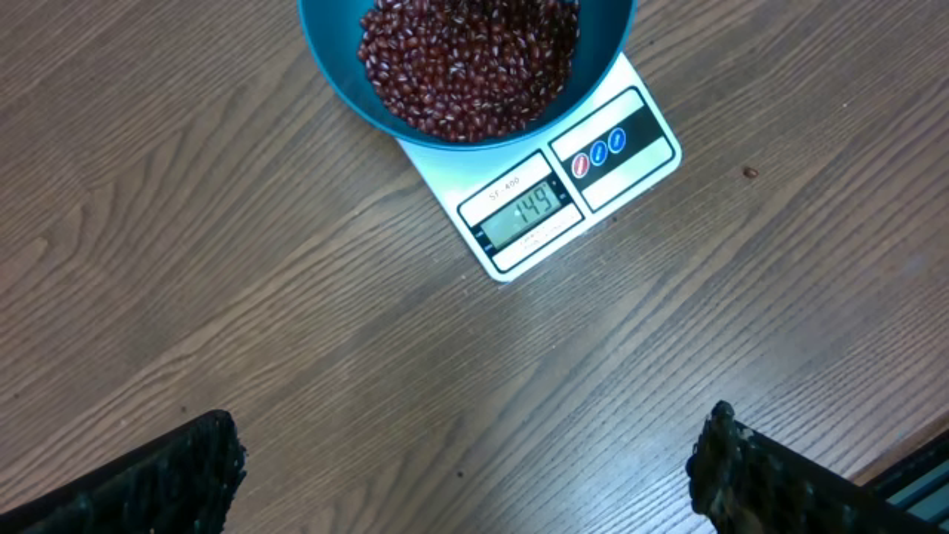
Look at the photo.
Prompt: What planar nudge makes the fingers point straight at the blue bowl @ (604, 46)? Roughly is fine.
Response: Right 7cm and up 7cm.

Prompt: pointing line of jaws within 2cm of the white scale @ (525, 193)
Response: No.

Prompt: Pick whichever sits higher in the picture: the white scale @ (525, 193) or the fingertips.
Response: The white scale @ (525, 193).

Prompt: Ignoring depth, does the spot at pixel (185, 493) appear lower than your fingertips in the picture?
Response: Yes.

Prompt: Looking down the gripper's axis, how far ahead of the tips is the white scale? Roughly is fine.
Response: 24cm.

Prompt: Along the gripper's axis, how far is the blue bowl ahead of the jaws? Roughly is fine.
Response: 21cm.

